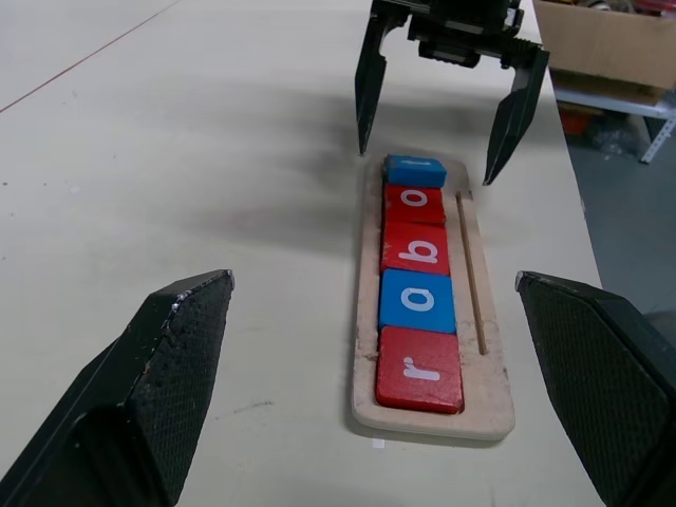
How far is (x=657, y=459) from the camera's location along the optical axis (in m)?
0.06

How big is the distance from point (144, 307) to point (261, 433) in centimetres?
10.1

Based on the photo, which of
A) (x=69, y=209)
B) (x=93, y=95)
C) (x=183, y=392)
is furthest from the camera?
(x=93, y=95)

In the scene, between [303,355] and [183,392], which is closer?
[183,392]

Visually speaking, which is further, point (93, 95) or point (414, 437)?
point (93, 95)

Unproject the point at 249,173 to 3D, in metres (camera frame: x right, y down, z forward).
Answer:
(-0.053, -0.049, 0.254)

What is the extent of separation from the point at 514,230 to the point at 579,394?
0.556ft

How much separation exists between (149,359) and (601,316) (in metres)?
0.07

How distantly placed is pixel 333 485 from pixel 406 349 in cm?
5.7

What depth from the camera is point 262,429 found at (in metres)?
0.16

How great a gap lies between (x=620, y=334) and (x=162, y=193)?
229 millimetres

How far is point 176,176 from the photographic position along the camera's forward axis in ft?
0.81

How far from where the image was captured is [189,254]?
208 millimetres

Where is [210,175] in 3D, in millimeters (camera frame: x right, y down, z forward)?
(-76, -47, 251)

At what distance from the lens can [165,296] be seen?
0.07m

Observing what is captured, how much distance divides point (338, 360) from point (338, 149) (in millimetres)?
151

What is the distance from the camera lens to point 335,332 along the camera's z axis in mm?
184

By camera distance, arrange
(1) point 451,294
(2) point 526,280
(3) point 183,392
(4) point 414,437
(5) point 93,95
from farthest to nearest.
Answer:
(5) point 93,95 > (1) point 451,294 > (4) point 414,437 > (2) point 526,280 > (3) point 183,392

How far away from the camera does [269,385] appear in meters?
0.17

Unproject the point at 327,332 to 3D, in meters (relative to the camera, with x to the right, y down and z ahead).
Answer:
(-0.004, 0.034, 0.184)

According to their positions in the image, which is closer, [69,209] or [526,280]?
[526,280]

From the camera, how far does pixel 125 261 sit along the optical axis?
0.668 feet

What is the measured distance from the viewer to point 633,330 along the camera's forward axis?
67 millimetres
